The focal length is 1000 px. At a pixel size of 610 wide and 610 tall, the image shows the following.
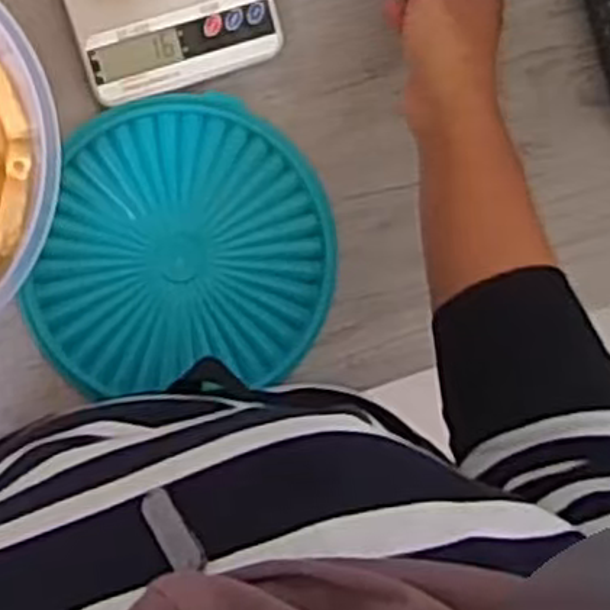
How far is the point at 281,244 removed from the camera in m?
0.67

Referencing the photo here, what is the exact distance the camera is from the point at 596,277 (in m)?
0.75

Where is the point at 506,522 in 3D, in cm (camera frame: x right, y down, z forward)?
(6.0, 6.6, 31.9)

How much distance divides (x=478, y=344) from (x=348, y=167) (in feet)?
0.65

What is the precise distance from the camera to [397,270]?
71.5cm

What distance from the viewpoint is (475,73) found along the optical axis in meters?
0.56

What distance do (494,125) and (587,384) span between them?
0.15m

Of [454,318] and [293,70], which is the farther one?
[293,70]

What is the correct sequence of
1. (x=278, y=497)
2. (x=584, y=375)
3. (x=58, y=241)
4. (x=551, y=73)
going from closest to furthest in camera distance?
(x=278, y=497)
(x=584, y=375)
(x=58, y=241)
(x=551, y=73)

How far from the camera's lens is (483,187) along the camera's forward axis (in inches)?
21.65

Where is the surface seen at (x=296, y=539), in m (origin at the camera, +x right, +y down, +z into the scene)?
(-0.003, 0.069, 0.299)

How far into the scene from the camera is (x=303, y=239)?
67.5 centimetres

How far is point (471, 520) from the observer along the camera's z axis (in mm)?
314

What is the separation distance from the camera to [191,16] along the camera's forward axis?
63.3 cm

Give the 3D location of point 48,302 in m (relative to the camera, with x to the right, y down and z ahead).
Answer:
(-0.168, -0.002, 0.636)

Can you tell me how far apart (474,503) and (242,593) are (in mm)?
87

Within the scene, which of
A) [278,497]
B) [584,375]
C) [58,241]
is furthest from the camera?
[58,241]

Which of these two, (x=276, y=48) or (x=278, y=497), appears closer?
(x=278, y=497)

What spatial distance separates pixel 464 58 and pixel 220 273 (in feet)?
0.70

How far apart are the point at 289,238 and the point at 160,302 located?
0.10 m

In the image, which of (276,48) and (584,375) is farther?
(276,48)

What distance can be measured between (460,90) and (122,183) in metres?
0.23

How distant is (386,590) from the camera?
27.4 cm
